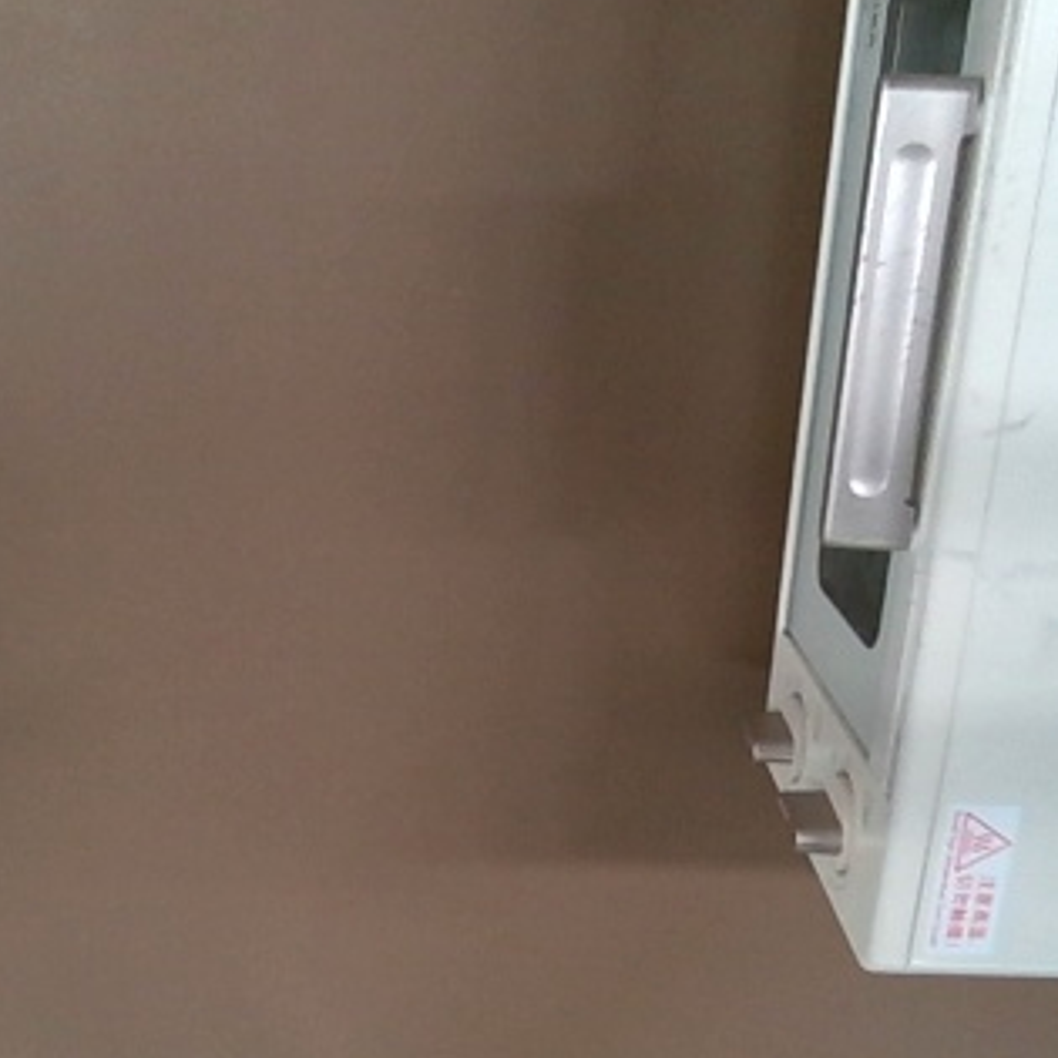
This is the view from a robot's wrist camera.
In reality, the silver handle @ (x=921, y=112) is 2.4 cm wide.
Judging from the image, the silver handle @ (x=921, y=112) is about 13.3 cm long.
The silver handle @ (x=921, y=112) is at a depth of 35.2 cm.
